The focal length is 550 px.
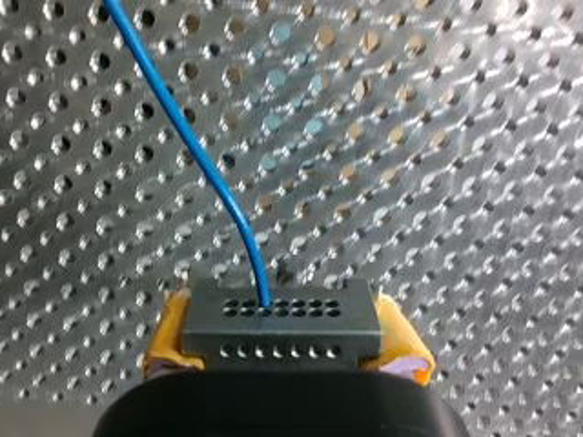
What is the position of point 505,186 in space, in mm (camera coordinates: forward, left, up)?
(275, -105, 16)

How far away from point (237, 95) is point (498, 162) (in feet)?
0.424

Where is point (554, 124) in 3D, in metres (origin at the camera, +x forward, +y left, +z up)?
(0.263, -0.123, 0.044)

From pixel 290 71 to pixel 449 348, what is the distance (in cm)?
17.4

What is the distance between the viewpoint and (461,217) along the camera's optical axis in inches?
11.06

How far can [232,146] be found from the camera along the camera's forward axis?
265 mm

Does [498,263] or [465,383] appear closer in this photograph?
[498,263]

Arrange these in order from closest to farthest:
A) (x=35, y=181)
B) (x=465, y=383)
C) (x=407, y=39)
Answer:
(x=407, y=39) → (x=35, y=181) → (x=465, y=383)

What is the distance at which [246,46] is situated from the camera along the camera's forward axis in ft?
0.816

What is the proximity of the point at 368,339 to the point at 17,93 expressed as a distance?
220mm

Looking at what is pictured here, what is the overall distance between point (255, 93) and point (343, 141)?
0.047 metres

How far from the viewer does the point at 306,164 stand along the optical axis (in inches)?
10.57

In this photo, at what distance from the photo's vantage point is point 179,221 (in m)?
0.279

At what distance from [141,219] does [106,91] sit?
0.211 ft

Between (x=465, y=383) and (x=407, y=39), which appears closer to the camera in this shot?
(x=407, y=39)

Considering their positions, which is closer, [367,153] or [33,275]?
[367,153]

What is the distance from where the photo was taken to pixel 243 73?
0.830 feet

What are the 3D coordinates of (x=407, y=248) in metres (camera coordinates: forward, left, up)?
(0.285, -0.060, -0.016)

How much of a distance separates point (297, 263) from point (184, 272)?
0.198 feet

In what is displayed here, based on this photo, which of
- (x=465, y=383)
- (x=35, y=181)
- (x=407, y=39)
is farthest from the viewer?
(x=465, y=383)

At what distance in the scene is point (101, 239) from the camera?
0.927ft

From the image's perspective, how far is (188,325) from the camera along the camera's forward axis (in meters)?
0.112

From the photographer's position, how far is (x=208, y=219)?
28.1 centimetres
